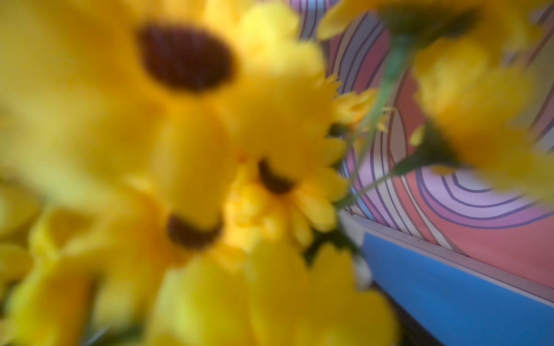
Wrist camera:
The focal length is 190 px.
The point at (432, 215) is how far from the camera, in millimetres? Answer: about 312 millimetres
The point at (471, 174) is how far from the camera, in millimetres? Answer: about 261 millimetres
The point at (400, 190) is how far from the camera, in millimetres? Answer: about 320 millimetres
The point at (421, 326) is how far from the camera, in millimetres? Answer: about 68 millimetres
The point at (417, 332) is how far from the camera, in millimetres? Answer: about 66 millimetres
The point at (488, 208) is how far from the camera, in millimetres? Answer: about 268 millimetres
